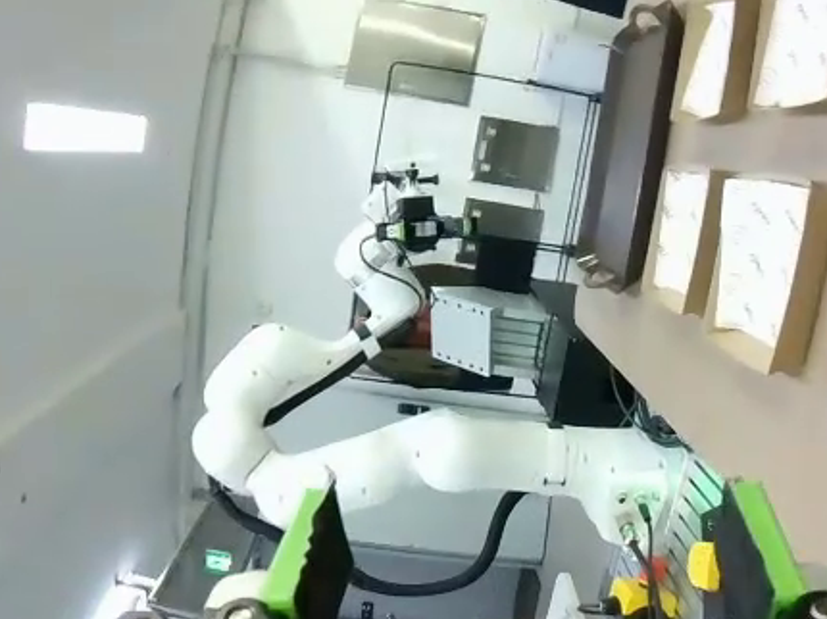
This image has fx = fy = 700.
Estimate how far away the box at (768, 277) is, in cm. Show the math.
True span ≈ 14.6 cm
Edge pixels: (756, 369), (782, 182)
Span in pixels = √((782 - 756)² + (369 - 182)²) = 189 px
Depth = focal length · true span / span in pixels = 700 · 14.6 / 189 = 54.1 cm
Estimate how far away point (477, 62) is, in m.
4.530
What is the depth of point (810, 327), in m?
0.483
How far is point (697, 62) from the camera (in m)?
0.728
